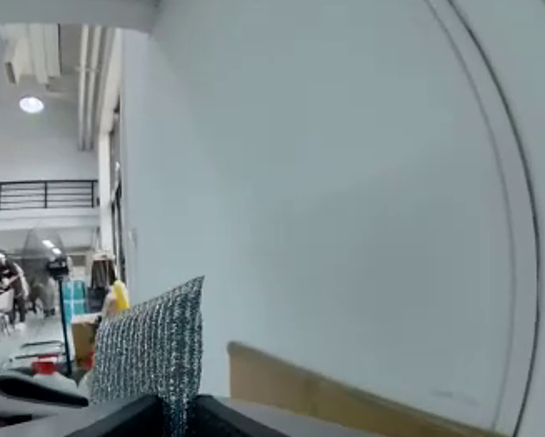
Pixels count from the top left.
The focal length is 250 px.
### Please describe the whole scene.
A dark gripper at the bottom holds up a silvery, textured scrubbing pad in front of a large, plain pale surface. On the left, the view opens onto a tall indoor space with a bright ceiling light, pipes, an upper-level railing and a cluttered area below. A tan, flat-sided object is partly visible near the bottom right.

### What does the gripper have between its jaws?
A silvery scrubbing pad.

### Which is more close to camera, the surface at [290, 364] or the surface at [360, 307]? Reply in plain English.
Between the surface at [290, 364] and the surface at [360, 307], the one that comes first in depth is the surface at [360, 307].

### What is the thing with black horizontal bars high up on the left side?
It is a railing along an upper level.

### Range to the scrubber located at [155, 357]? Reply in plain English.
Looking through the camera, the scrubber located at [155, 357] is about 92 mm away.

